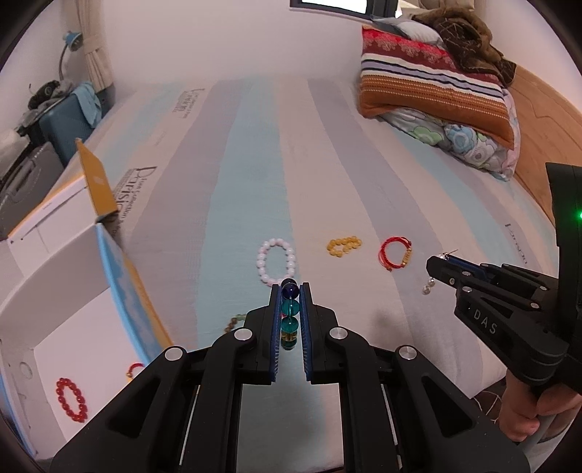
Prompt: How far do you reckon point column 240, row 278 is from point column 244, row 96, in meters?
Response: About 0.777 m, straight-line.

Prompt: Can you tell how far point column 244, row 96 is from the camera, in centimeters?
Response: 75.4 cm.

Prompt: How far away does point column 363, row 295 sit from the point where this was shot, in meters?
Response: I'd say 0.304 m.

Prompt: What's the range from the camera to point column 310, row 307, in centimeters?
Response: I'd say 9.3 cm.

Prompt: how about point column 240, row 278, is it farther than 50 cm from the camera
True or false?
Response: false

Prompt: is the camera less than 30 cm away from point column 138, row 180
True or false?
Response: false

